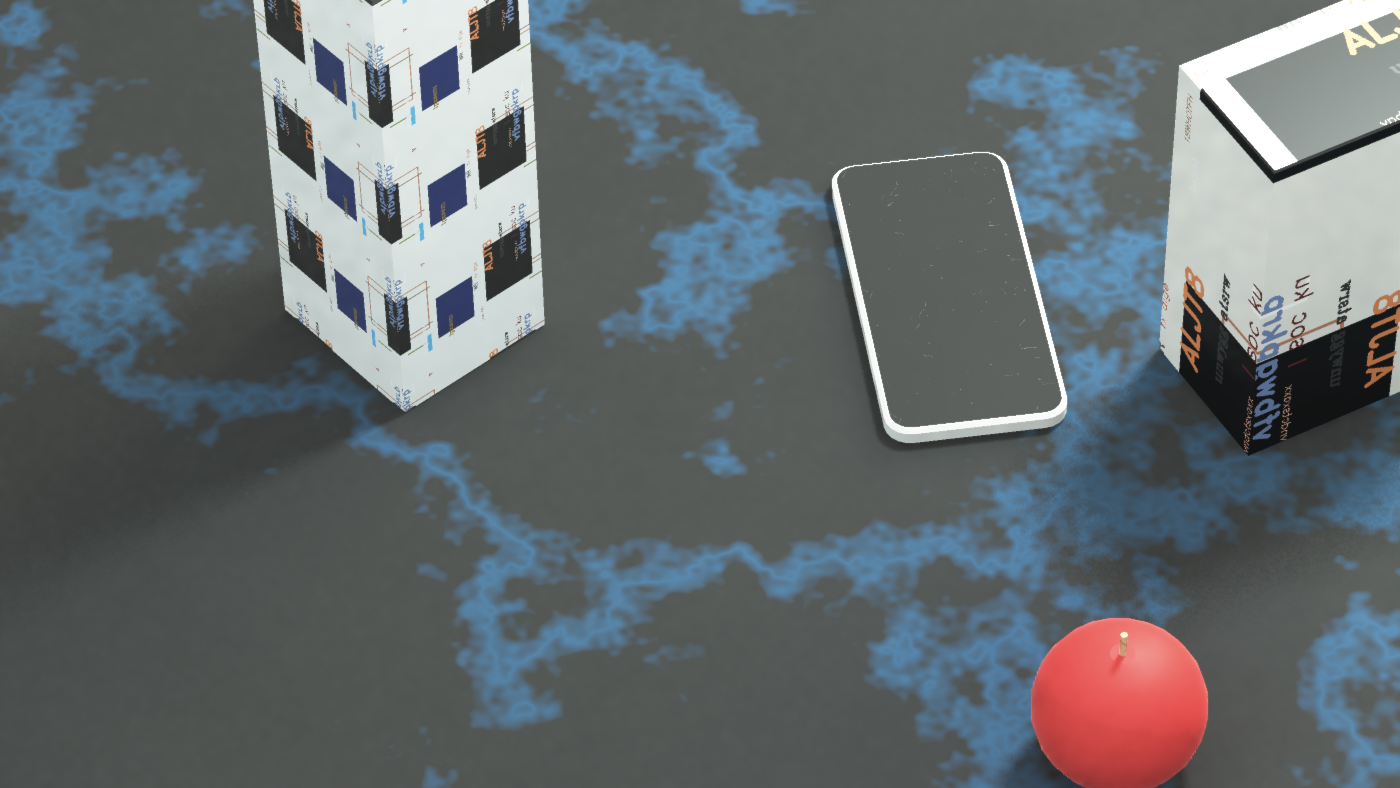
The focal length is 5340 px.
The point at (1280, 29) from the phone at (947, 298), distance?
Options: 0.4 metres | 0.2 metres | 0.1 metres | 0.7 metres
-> 0.2 metres
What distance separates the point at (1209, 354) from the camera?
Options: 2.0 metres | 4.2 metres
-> 2.0 metres
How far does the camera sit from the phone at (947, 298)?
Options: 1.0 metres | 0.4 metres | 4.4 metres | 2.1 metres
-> 2.1 metres
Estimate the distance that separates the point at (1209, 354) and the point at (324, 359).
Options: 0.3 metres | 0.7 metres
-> 0.3 metres
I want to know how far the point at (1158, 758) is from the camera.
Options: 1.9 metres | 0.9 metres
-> 1.9 metres
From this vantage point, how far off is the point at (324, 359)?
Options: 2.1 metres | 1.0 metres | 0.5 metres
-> 2.1 metres
